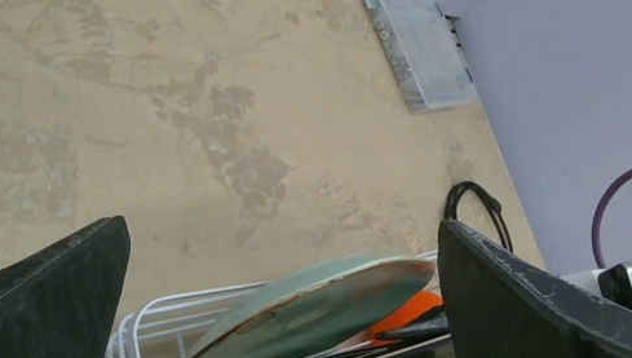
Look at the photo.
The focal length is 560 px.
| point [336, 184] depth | 25.3 inches |
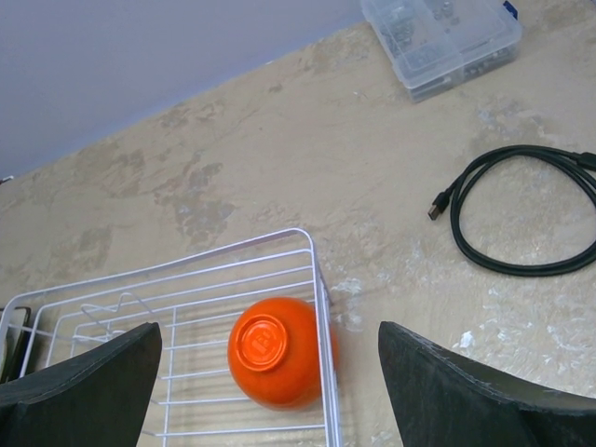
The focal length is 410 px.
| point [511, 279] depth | 15.3 inches |
